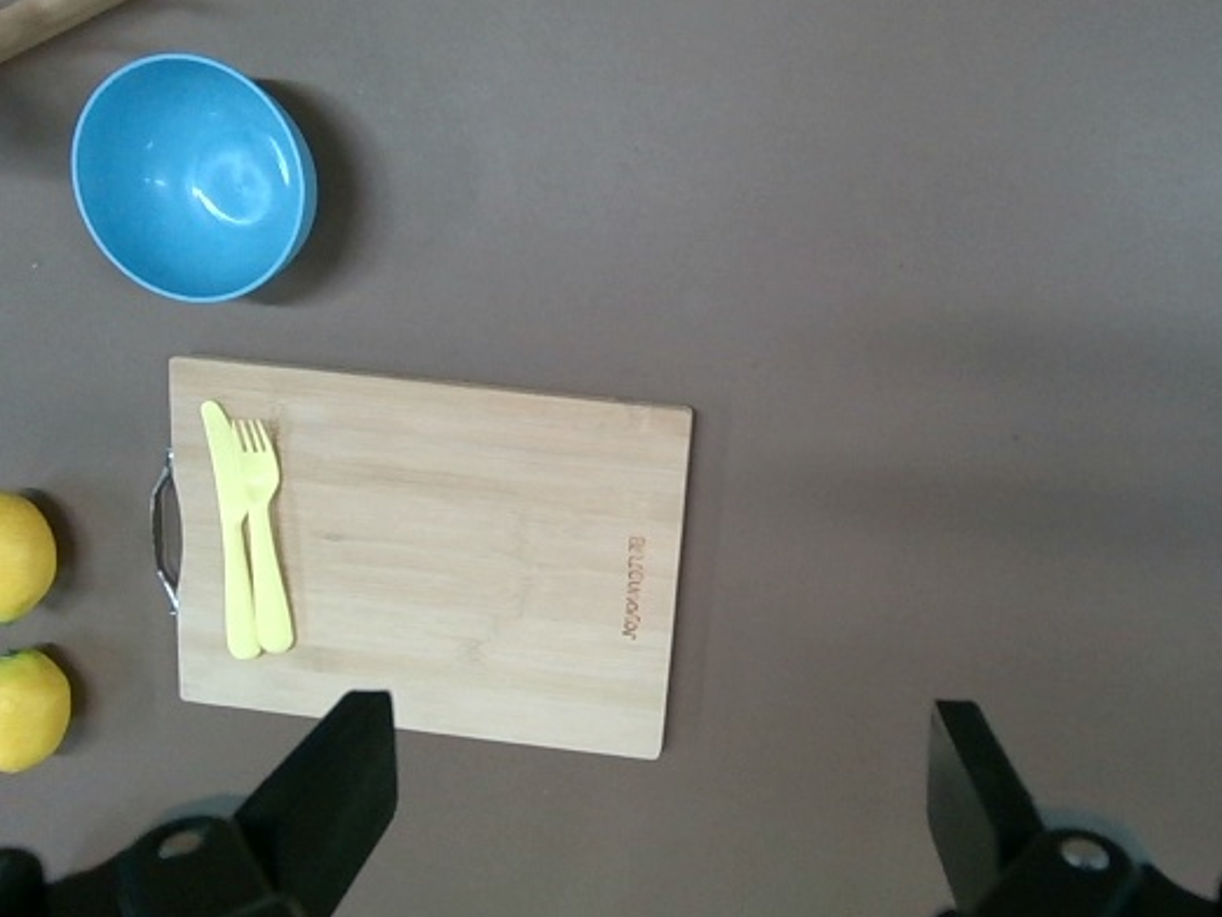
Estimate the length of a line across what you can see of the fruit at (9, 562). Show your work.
Physical size ≈ 8.0 cm
Endpoints: (9, 493), (9, 620)
Size in pixels = 620 - 493 = 127 px
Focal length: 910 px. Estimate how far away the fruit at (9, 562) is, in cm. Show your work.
Distance from the camera = focal length * physical size / size in pixels = 910 * 8.0 / 127 = 57.3 cm
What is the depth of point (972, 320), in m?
0.55
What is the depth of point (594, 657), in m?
0.59
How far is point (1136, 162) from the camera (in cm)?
52.8
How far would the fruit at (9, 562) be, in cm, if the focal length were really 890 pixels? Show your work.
Distance from the camera = focal length * physical size / size in pixels = 890 * 8.0 / 127 = 56.1 cm
